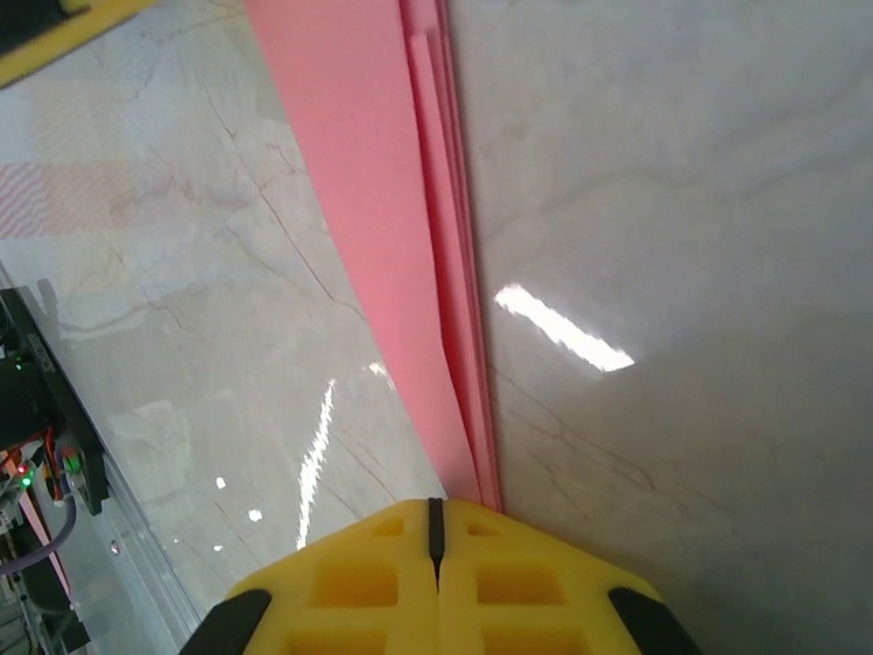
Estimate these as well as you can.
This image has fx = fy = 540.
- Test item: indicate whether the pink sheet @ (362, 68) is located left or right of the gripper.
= left
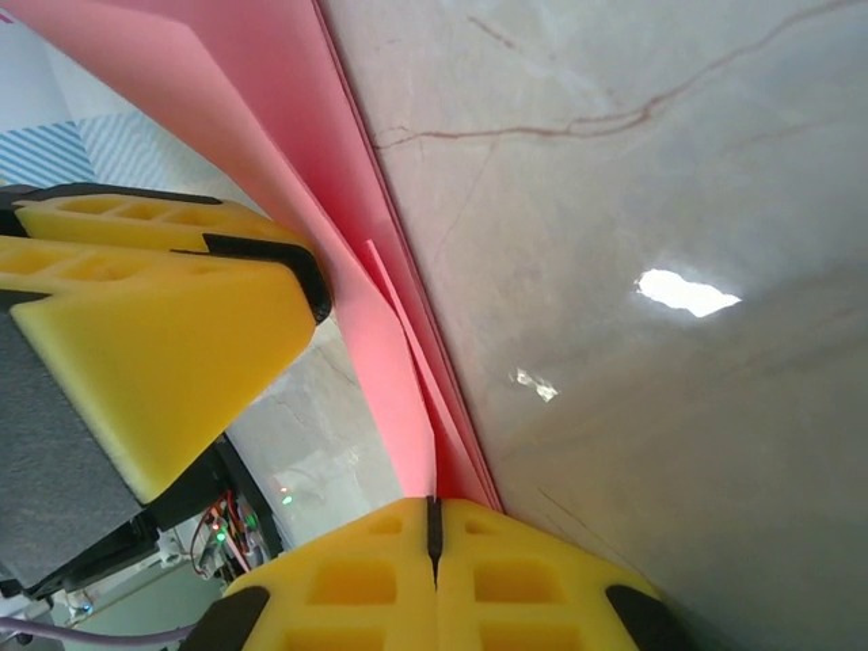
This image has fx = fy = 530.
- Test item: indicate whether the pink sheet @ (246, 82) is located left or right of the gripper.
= left
